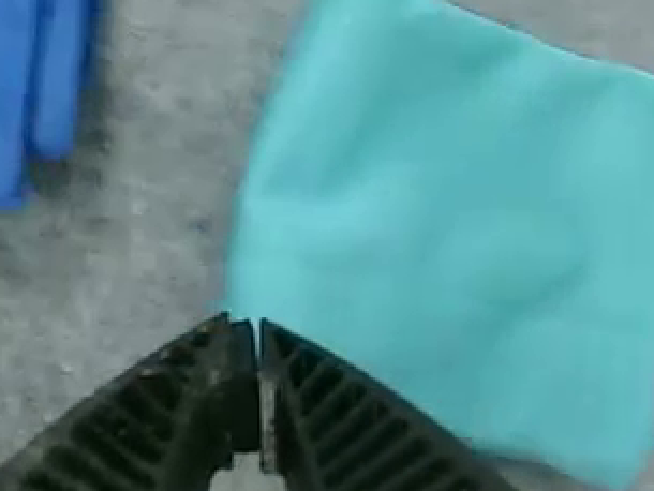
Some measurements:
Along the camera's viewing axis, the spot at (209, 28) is 31.5 cm out.
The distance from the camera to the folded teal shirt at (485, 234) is 33.0 cm.
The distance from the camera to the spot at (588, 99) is 35.4 cm.
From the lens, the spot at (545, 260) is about 33.8 cm away.
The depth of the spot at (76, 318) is 28.4 cm.
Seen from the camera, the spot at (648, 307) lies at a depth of 35.3 cm.
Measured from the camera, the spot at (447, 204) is 32.7 cm away.
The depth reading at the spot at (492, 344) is 32.3 cm.
